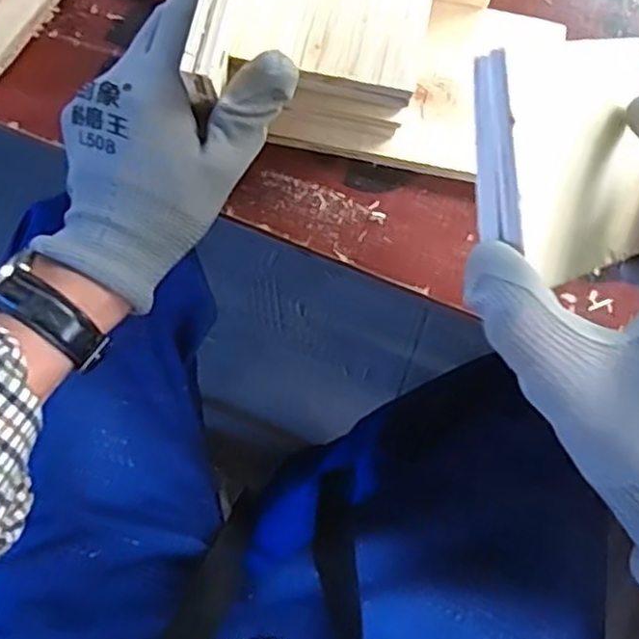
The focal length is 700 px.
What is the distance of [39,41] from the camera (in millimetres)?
392

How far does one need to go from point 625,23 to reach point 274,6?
0.227 metres

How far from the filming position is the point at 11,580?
42.6cm

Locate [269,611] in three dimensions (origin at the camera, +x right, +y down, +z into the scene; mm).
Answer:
(-31, 176, 469)

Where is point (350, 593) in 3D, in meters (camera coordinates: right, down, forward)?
(0.020, 0.165, 0.466)

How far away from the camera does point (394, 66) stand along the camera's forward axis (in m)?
0.318

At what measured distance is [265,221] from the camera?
383mm

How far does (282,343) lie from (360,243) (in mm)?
632

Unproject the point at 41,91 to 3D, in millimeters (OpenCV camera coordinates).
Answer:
(-163, -135, 394)

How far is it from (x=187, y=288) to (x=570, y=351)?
39.4cm

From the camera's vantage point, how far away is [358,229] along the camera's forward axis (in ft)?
1.259

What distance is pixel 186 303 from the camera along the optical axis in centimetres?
57.8

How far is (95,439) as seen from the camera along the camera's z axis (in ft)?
1.565

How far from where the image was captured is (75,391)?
18.61 inches

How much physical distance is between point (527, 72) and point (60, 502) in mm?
362

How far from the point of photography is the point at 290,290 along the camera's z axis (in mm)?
1023

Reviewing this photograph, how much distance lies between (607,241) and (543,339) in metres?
0.067
